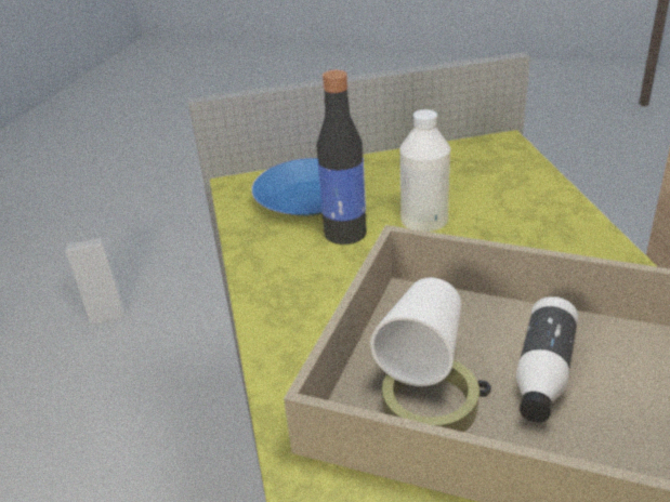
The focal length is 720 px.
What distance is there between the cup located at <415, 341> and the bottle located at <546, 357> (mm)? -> Around 138 millimeters.
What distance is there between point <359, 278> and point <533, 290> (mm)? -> Around 213 millimeters.
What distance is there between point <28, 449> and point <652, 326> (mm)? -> Around 1663 millimeters.
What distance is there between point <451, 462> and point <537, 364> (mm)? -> Around 146 millimeters.
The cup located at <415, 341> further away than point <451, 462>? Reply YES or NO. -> YES
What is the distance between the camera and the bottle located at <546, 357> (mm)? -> About 705 millimeters from the camera.
